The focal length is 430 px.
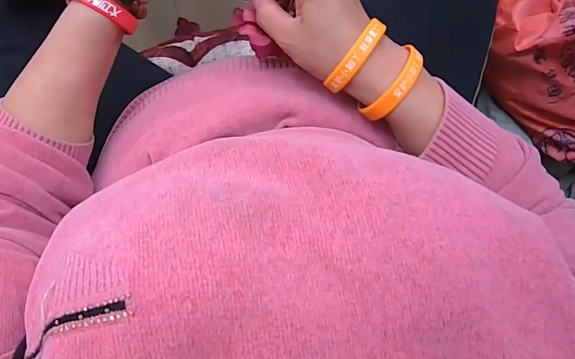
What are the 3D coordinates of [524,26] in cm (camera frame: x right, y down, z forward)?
(37.8, -22.2, 55.7)

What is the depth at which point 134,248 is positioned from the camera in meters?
0.163

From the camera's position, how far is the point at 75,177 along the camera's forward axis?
0.936ft

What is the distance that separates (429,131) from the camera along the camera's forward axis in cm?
29.7

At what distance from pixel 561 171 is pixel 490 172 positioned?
69.5cm

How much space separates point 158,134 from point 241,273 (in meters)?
0.174

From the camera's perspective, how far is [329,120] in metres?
0.305

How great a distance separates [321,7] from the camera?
0.266 meters

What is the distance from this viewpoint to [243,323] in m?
0.158

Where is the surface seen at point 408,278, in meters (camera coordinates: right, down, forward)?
(0.051, 0.042, 0.169)

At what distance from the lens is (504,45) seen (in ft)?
1.906

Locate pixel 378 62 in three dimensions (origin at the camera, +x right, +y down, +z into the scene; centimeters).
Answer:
(6.4, -7.8, 27.9)

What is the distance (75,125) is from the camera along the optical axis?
289 millimetres

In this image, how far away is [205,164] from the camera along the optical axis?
0.687ft
